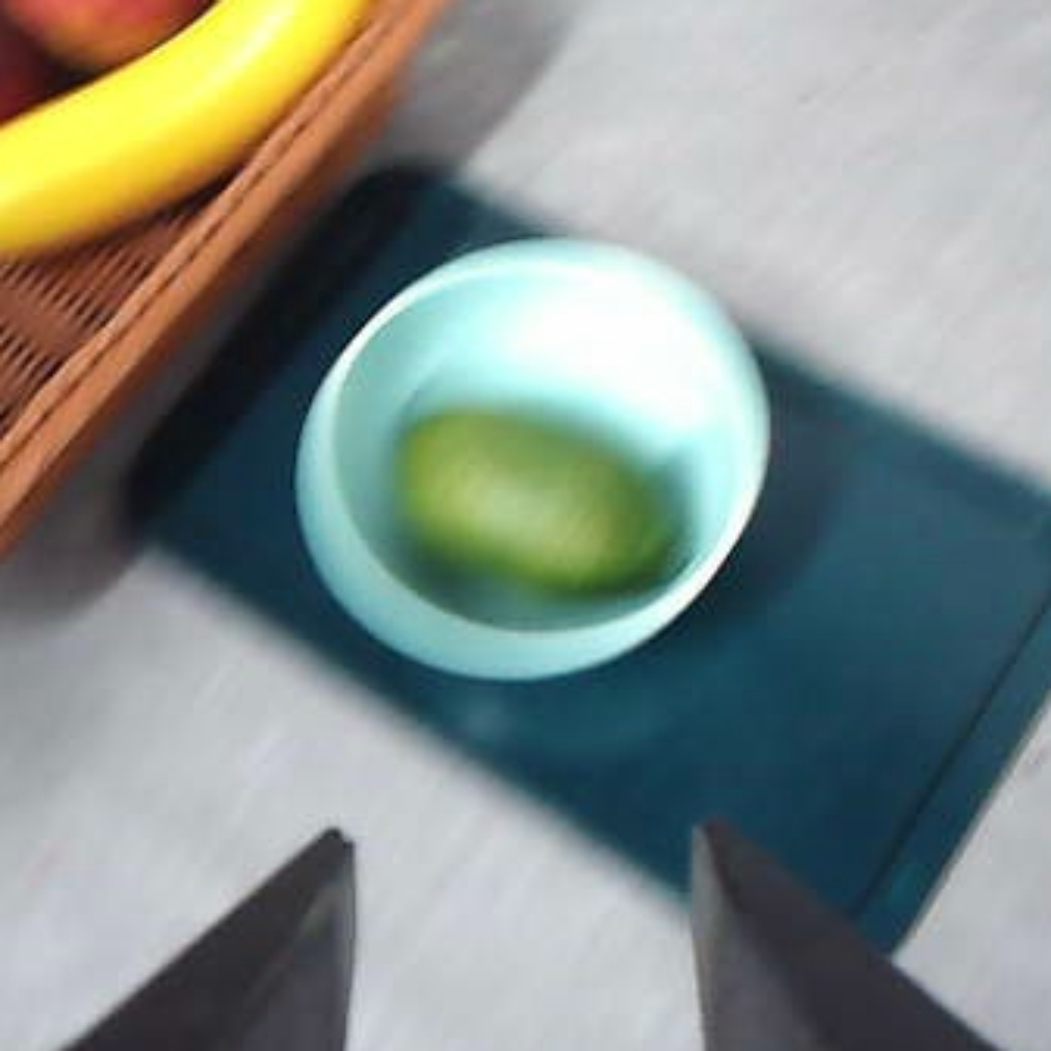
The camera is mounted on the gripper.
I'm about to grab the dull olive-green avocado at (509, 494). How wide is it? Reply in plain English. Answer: The span of the dull olive-green avocado at (509, 494) from edge to edge is 43 mm.
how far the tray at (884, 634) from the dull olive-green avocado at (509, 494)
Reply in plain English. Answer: The direct distance between the tray at (884, 634) and the dull olive-green avocado at (509, 494) works out to 117 mm.
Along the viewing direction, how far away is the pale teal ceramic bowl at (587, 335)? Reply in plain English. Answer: Seen from the camera, the pale teal ceramic bowl at (587, 335) lies at a depth of 405 mm.
